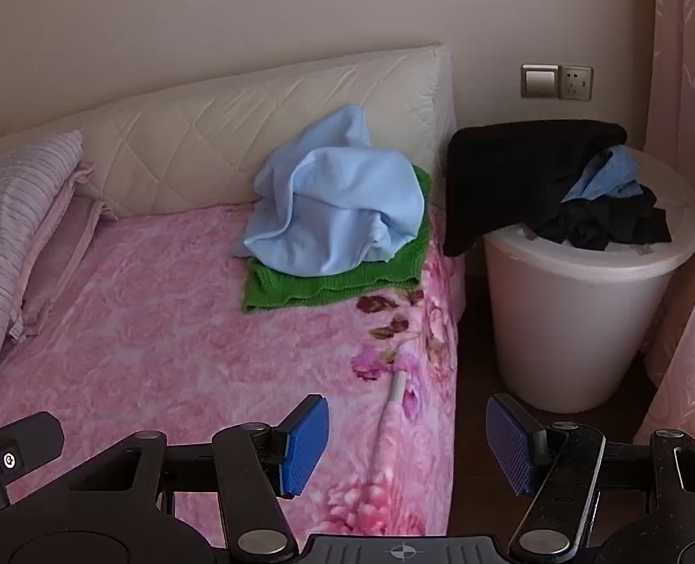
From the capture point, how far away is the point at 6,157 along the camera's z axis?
989 millimetres

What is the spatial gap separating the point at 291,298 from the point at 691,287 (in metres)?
0.817

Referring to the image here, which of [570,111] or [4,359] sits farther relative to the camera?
[570,111]

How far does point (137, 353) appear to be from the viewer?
33.73 inches

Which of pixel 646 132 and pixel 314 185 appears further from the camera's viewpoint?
pixel 646 132

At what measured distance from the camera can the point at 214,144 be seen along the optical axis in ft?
3.455

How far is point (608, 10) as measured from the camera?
2.766 ft

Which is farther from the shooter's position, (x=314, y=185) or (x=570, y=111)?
(x=570, y=111)

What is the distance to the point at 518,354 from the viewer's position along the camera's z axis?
106.3 cm

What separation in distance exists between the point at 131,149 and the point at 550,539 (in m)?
1.256

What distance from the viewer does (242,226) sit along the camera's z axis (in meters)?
1.074

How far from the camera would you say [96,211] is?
1.131 meters

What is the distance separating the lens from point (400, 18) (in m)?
0.961

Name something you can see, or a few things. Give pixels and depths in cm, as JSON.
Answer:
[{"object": "white laundry bin", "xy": [577, 320], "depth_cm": 87.3}, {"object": "black garment", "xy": [507, 166], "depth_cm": 80.2}]

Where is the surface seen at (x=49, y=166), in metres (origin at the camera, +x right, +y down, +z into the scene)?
(-0.720, -0.274, 0.963)

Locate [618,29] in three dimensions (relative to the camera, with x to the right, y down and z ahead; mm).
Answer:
(605, -595, 864)

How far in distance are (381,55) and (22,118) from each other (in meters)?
1.215

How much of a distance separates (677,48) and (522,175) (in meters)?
0.496
